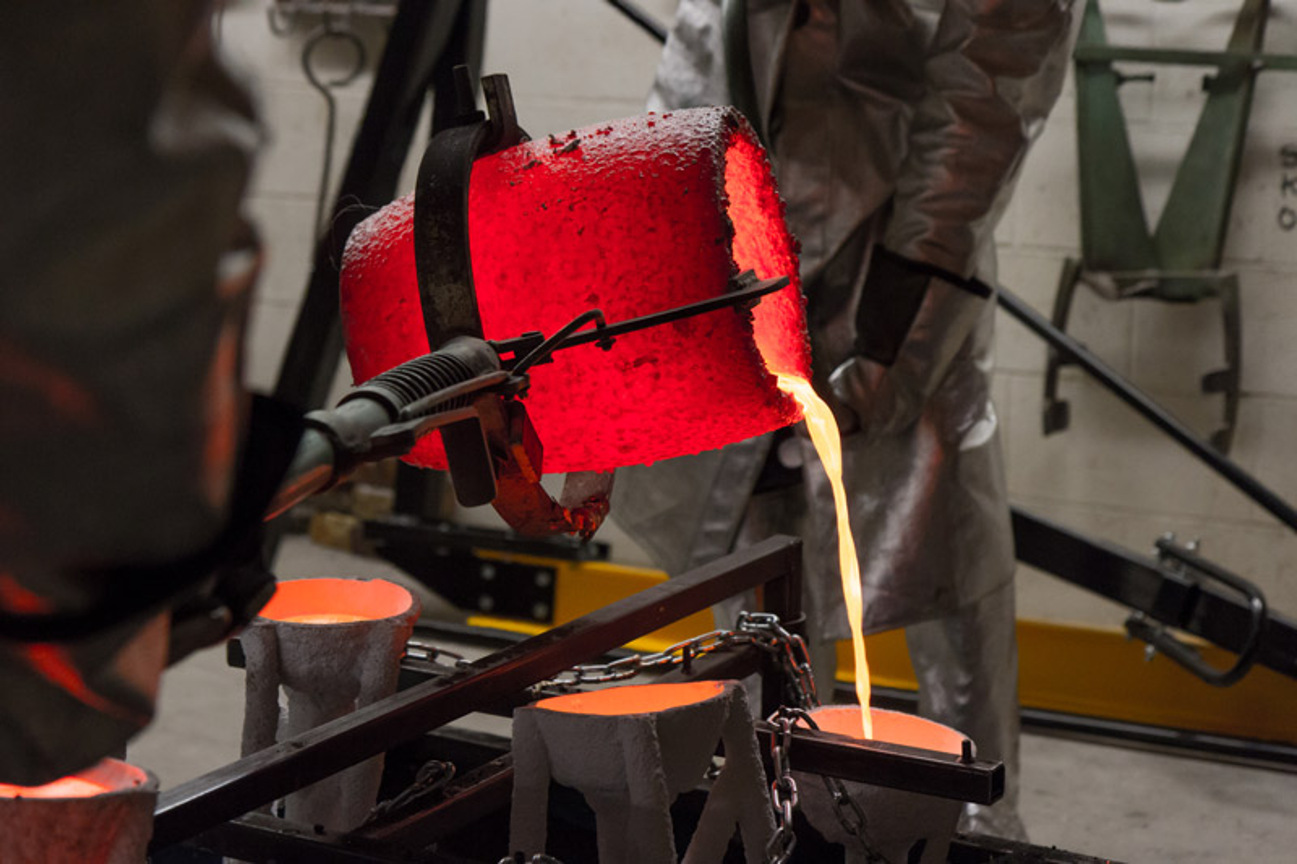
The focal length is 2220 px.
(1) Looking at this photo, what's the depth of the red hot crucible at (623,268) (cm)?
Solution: 169.7
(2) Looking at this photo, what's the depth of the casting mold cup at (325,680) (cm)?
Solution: 199.0
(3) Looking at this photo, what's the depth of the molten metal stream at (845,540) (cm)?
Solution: 217.6
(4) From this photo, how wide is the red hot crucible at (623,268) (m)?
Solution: 0.268
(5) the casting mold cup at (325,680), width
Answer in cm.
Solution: 13.2
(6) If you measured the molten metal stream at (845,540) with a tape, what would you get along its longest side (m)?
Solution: 0.340
